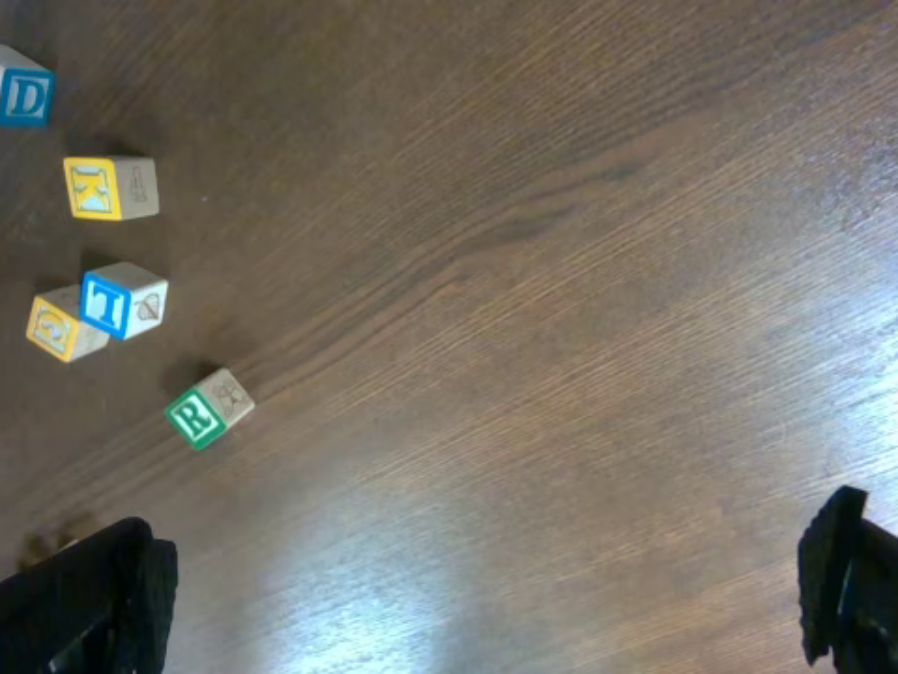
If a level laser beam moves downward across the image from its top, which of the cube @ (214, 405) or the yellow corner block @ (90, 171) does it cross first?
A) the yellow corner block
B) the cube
A
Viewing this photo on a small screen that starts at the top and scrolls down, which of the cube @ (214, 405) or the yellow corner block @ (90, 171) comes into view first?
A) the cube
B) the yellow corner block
B
